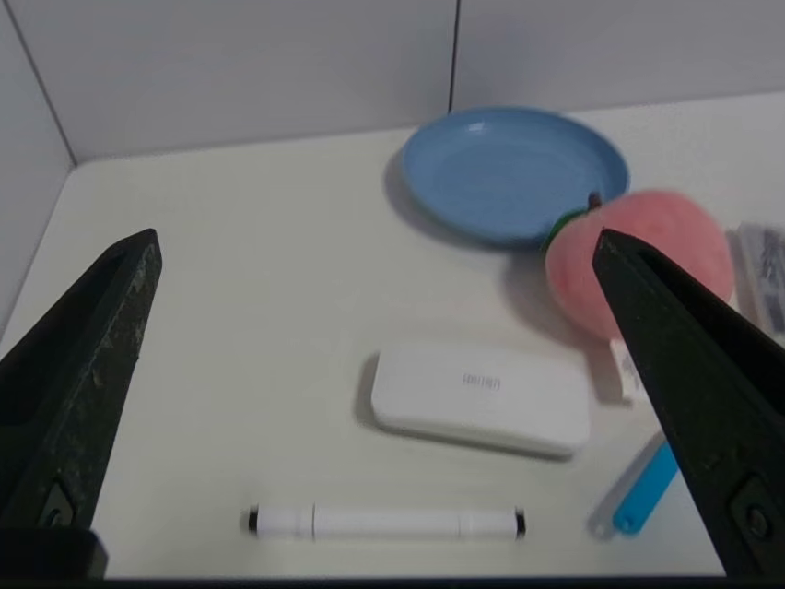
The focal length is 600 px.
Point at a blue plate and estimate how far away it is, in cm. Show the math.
Position in the image: (507, 166)
Opposite edges: (404, 176), (628, 176)
Apparent span = 628 − 404 = 224 px
Actual span ≈ 19.4 cm
Depth = focal length × actual span / apparent span = 600 × 19.4 / 224 = 52.0 cm
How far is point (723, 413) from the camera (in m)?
0.082
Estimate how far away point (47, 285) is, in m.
0.489
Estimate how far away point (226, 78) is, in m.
0.577
